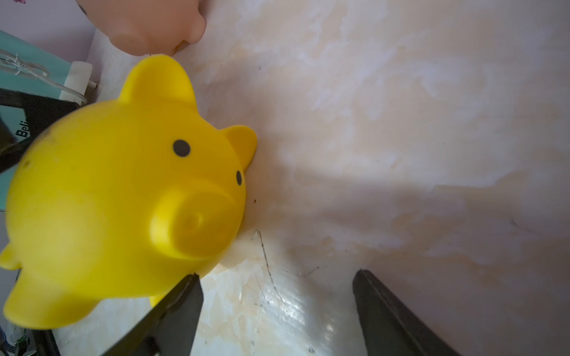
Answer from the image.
* **the peach piggy bank left or right of hand:** left
* **wrist cam up-down from the gripper's centerline to the peach piggy bank (cm; count down as positive):** -11.6
